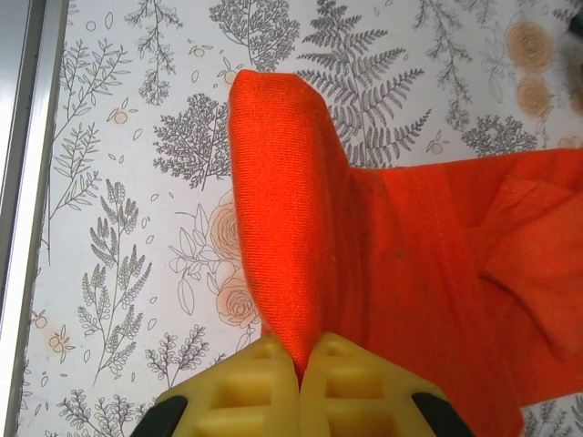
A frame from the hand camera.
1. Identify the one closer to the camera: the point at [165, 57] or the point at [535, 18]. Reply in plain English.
Of the point at [165, 57] and the point at [535, 18], the camera is closer to the point at [165, 57].
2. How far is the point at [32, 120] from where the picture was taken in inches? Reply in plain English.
The z-distance from the camera to the point at [32, 120] is 8.1 inches.
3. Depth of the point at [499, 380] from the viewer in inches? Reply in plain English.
The camera sees the point at [499, 380] at a depth of 8.2 inches.
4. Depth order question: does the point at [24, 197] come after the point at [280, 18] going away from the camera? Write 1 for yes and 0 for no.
0
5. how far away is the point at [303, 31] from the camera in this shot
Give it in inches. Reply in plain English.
The estimated depth of the point at [303, 31] from the camera is 9.4 inches.
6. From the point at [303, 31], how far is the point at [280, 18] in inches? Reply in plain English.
The point at [303, 31] and the point at [280, 18] are 0.7 inches apart.
